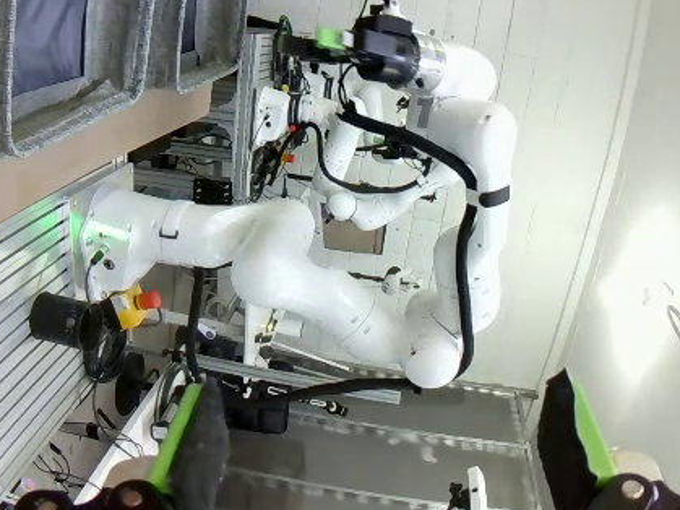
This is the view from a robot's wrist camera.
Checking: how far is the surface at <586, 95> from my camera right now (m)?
3.539

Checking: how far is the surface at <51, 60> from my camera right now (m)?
0.567

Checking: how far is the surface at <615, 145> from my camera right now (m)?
3.599

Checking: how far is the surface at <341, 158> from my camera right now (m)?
1.983

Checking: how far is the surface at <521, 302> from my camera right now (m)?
4.035

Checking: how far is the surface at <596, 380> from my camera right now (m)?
3.244

